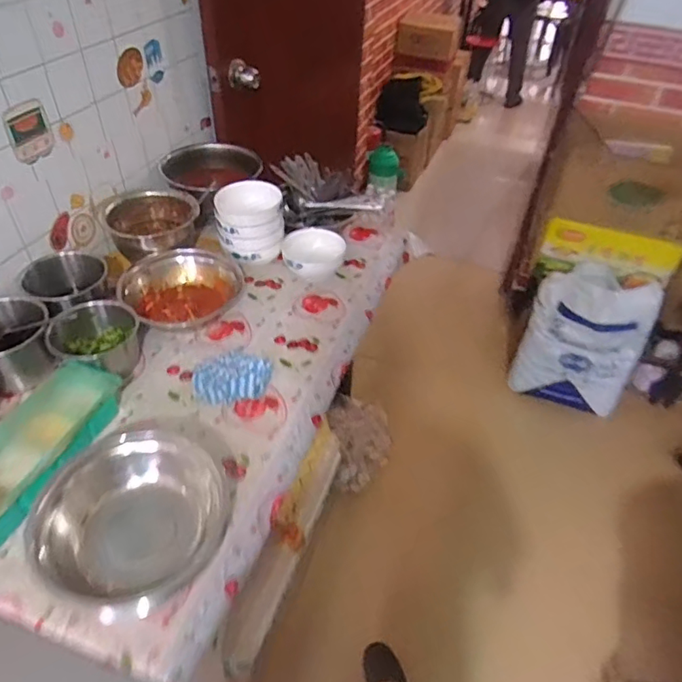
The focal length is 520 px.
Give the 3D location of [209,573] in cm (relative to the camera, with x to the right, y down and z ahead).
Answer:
(-17.8, 31.6, 70.9)

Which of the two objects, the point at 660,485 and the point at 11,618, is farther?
the point at 660,485

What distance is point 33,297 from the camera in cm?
95.7

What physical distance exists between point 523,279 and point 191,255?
4.978 ft

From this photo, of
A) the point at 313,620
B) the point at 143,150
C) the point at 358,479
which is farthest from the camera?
the point at 358,479

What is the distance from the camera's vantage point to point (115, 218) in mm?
1142

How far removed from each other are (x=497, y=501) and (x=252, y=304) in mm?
1121

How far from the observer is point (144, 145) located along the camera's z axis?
123.6cm

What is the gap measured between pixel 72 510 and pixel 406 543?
114.9 centimetres

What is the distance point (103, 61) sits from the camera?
1.06 metres

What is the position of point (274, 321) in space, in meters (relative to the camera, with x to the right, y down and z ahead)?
(-0.139, -0.040, 1.091)

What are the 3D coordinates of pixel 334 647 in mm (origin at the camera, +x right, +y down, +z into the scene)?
(-18, 808, 1373)

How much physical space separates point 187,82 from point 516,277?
1503mm

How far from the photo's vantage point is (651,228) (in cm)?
154.7

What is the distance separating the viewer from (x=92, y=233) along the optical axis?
1152 mm

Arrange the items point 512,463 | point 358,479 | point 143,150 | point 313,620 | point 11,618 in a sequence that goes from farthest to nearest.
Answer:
point 512,463 > point 358,479 > point 313,620 > point 143,150 > point 11,618

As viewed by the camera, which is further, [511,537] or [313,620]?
[511,537]

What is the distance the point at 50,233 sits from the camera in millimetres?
1043

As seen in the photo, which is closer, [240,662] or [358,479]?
[240,662]

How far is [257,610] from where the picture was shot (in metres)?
1.12

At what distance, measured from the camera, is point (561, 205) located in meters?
1.68

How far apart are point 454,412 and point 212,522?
131.0cm

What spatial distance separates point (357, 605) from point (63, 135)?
135.0 centimetres
